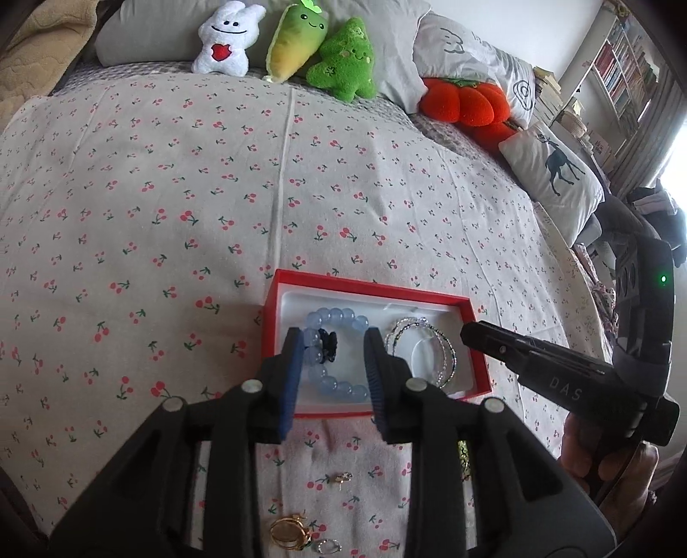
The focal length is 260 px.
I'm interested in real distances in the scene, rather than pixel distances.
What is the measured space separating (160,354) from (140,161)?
21.8cm

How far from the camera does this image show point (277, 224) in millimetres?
248

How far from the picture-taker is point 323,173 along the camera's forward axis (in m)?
0.313

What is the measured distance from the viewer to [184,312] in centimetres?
17.4

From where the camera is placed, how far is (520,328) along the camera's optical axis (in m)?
0.318

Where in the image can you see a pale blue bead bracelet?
(335, 317)

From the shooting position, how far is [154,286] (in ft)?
0.568

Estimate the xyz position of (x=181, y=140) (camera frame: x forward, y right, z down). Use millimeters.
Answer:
(250, -178, -154)

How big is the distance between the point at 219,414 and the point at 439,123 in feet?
2.783

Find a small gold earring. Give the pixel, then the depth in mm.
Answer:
(341, 477), 152 mm

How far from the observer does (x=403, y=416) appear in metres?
0.070

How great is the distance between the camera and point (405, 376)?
87mm

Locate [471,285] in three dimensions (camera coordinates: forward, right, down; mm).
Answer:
(311, 182, 20)

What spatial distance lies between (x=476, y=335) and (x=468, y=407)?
111 mm

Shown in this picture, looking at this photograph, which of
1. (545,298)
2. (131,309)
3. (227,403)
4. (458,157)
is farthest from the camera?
(458,157)

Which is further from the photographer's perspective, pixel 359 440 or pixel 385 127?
pixel 385 127

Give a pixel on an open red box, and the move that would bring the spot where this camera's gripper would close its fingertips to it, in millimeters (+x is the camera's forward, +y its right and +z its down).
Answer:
[369, 292], offset (67, 28, -18)

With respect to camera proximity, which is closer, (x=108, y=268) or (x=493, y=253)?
(x=108, y=268)

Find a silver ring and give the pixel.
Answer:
(328, 546)

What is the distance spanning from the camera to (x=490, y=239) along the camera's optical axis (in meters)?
0.413

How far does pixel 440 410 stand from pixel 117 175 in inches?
12.93
